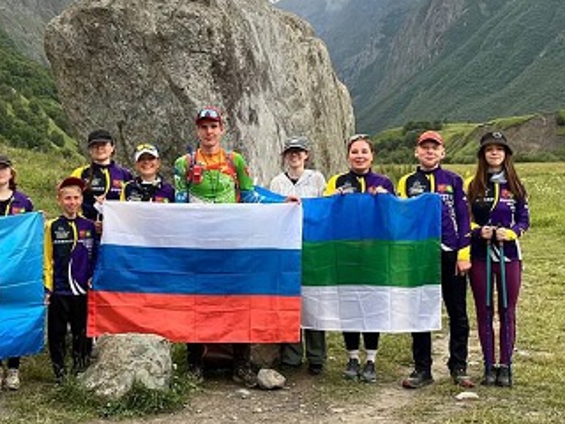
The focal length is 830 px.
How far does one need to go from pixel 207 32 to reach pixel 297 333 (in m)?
8.80

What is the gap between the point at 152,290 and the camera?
9533 millimetres

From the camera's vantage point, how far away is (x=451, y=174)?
9.64 m

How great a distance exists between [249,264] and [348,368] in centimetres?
166

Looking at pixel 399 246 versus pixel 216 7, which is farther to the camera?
pixel 216 7

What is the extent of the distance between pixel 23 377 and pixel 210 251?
102 inches

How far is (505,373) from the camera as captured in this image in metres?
9.38

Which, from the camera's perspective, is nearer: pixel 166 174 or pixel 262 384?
pixel 262 384

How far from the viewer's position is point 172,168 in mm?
17295

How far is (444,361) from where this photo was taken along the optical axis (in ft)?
35.2

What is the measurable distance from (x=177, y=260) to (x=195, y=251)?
0.23 metres

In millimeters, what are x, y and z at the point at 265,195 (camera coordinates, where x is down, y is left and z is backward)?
(-210, 223, -10262)

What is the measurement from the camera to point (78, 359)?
9.44 m

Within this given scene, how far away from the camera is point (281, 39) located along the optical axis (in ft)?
62.5

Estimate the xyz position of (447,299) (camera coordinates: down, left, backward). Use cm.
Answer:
(100, -187, -983)

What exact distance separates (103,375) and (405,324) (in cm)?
351

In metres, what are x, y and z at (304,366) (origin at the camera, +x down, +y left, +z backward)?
(1.86, -0.24, -10.15)

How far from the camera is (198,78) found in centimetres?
1668

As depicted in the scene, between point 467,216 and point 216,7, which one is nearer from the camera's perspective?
point 467,216

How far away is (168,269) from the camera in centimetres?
957

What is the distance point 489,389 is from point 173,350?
3.82 meters

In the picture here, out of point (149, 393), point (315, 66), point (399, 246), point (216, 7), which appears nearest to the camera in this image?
point (149, 393)

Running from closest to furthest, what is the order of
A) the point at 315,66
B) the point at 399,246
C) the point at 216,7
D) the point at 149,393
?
the point at 149,393 < the point at 399,246 < the point at 216,7 < the point at 315,66
